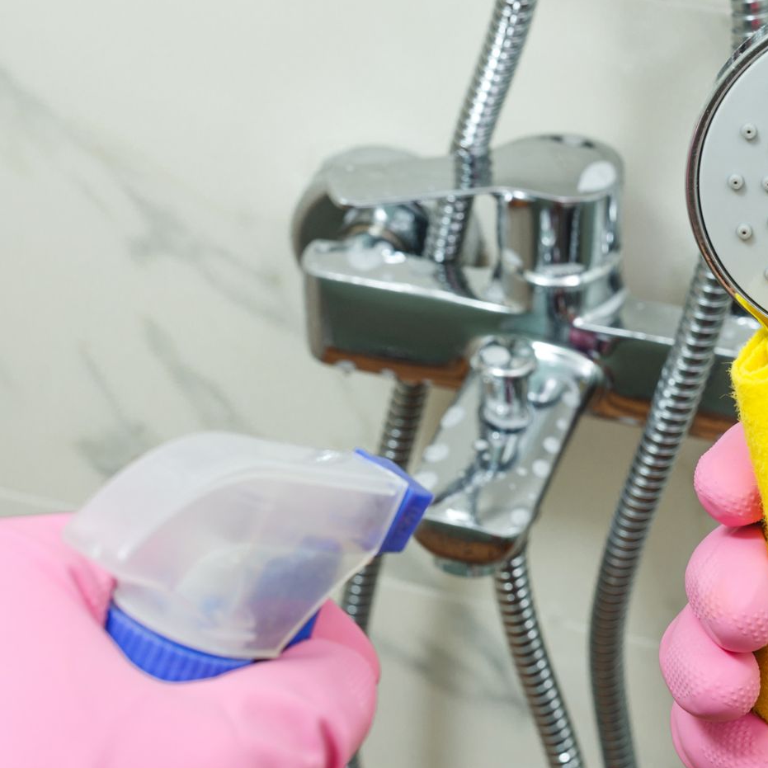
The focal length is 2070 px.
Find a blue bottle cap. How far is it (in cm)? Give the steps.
Location: (172, 653)
Edges: (110, 638), (308, 638)
Span in the image = 308 - 110 = 198 px
Real span ≈ 4.3 cm
Distance from the camera = focal length * real span / span in the image = 2070 * 4.3 / 198 = 45.0 cm
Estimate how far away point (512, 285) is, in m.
0.51
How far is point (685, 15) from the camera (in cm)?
51.8
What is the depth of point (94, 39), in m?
0.57
